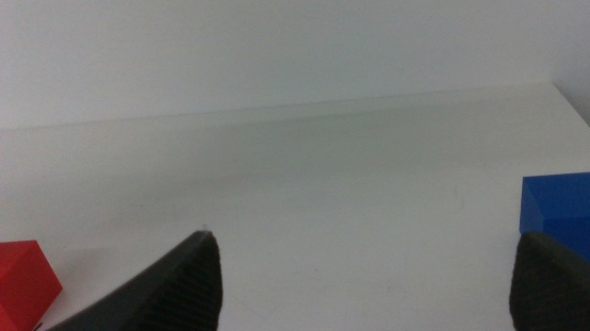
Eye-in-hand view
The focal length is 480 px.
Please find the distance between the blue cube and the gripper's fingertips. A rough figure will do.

23 cm

